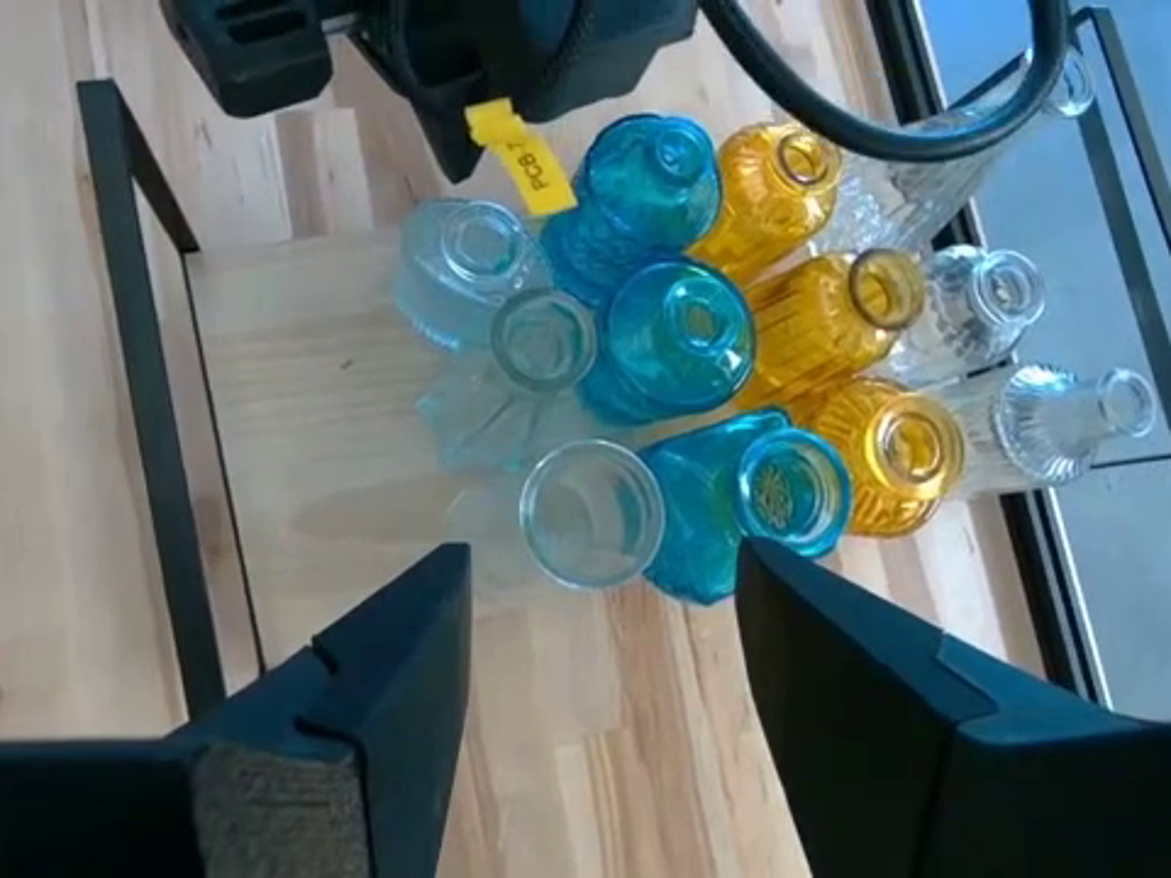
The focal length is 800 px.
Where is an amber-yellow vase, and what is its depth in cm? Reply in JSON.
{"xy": [889, 428], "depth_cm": 33.0}
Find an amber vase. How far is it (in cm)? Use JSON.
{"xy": [835, 308], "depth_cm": 33.1}
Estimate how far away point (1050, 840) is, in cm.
5.0
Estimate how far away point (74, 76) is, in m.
0.415
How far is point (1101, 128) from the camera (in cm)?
171.2
